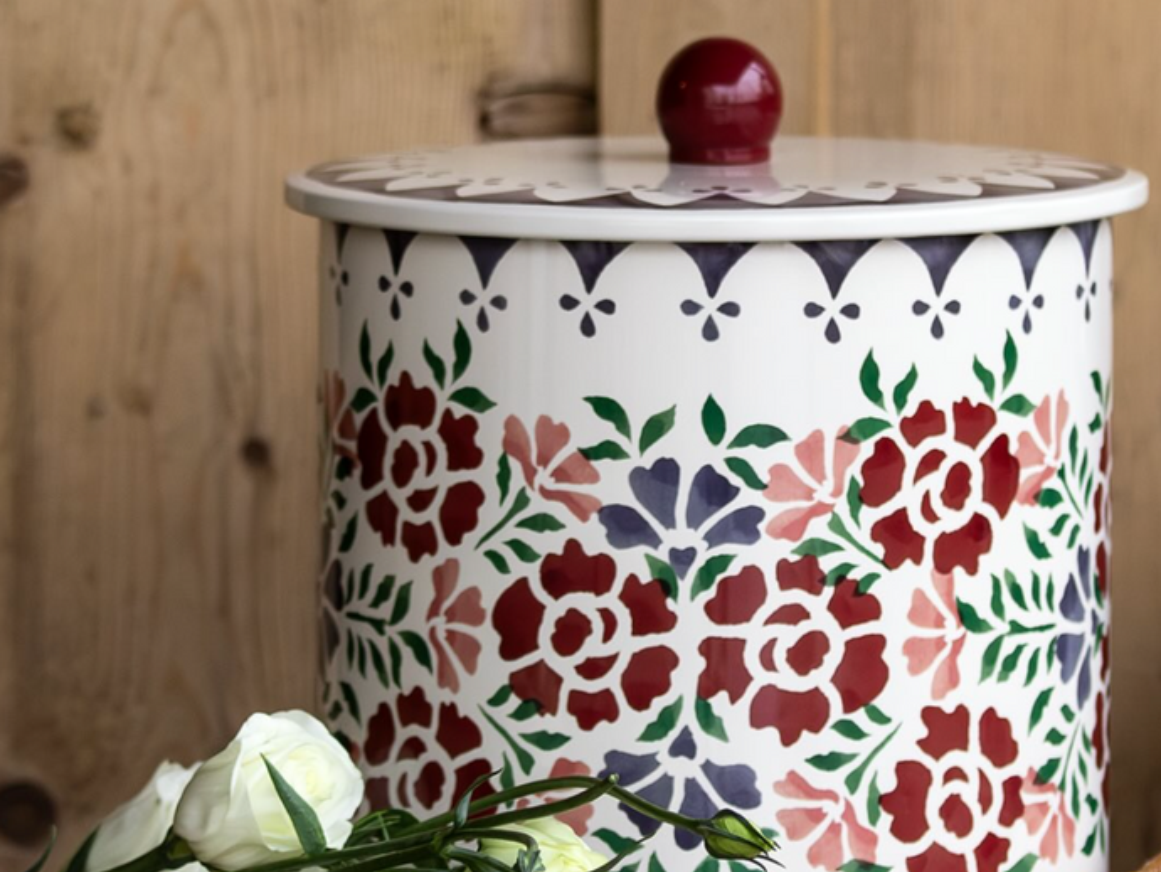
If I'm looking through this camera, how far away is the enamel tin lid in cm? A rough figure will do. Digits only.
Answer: 83
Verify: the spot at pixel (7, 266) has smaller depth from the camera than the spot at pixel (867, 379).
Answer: no
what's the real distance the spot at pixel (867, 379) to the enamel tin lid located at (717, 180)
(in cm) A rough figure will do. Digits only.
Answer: 8
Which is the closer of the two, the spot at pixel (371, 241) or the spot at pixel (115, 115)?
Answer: spot at pixel (371, 241)
